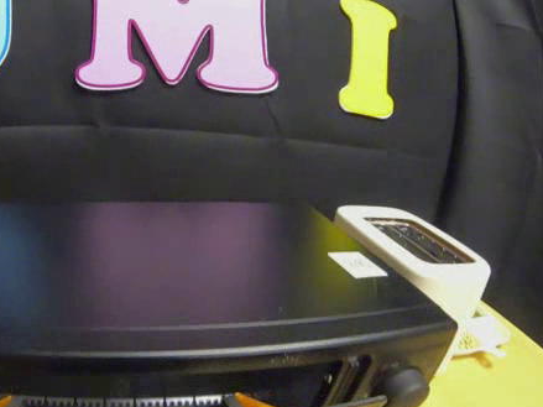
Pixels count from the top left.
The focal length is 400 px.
Q: I need to know which of point column 267, row 166 and the knobs located at column 407, row 390 is farther from the camera. Tell me briefly.
A: Point column 267, row 166 is further away.
Q: Say the depth of point column 163, row 243. Tell me briefly.
A: It's roughly 25.8 centimeters from the lens.
Q: For this image, is point column 295, row 240 less than 20 centimeters away from the camera? Return a boolean.
A: False
Q: Of point column 38, row 290 and point column 396, row 301, which lies nearer to the camera? Tell me briefly.
A: Point column 38, row 290 is nearer the lens.
Q: What's the straight distance from point column 295, row 240 over to the knobs located at column 407, row 390? Tell me briefly.
A: About 14.3 centimeters, straight-line.
